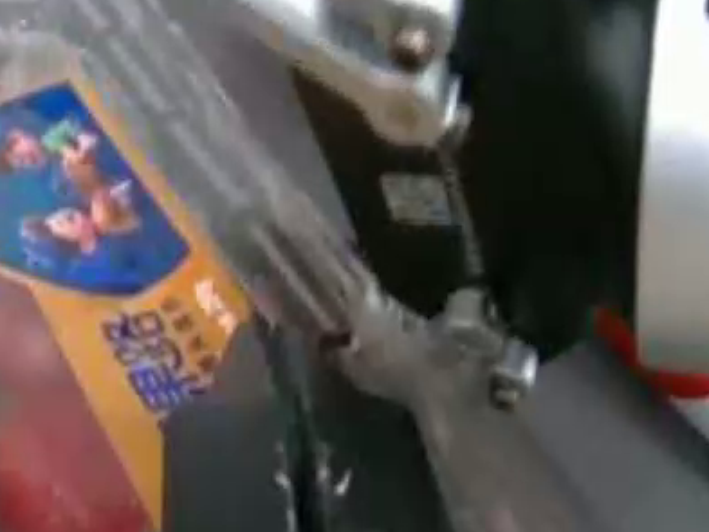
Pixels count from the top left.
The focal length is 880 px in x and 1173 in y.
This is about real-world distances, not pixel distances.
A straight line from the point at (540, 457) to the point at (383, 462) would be 14.3 cm long.
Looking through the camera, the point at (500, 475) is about 24.0 cm away.
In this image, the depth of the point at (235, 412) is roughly 12.2 cm.
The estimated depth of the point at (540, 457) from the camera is 25.2 cm.
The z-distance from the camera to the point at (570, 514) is 24.2 cm.
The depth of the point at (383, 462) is 11.9 cm.
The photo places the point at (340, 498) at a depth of 11.1 cm.
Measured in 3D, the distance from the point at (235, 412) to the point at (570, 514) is 14.4 cm.
